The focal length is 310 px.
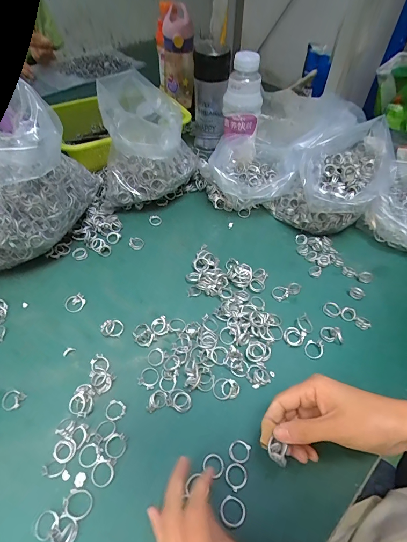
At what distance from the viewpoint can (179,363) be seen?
1.192 ft

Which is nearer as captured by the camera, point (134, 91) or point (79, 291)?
point (79, 291)

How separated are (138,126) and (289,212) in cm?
26.9

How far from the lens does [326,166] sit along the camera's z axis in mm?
471

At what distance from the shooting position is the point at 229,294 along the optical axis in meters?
0.43

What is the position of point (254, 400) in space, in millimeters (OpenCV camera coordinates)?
(55, 141, 341)

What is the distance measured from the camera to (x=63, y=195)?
42.5 cm

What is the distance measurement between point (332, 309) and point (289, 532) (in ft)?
0.82

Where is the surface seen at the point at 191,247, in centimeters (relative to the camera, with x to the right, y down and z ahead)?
(-1.8, -3.7, 49.6)

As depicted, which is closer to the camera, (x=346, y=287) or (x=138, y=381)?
(x=138, y=381)

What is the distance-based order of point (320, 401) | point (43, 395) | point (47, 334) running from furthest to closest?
point (47, 334) → point (43, 395) → point (320, 401)

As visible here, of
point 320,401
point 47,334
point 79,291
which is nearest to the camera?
point 320,401

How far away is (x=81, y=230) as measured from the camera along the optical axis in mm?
501

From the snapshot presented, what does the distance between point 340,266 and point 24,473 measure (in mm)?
454

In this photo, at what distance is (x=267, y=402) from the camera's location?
1.116 feet

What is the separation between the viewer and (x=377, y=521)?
0.30m

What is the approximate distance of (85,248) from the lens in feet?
1.60

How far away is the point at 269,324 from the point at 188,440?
16.4cm

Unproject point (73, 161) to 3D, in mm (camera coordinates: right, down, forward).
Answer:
(-196, -165, 475)

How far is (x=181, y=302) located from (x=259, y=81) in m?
0.38

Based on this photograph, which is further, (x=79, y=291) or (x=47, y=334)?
(x=79, y=291)

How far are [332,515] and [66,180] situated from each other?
484mm

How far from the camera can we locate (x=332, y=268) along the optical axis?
46.6cm
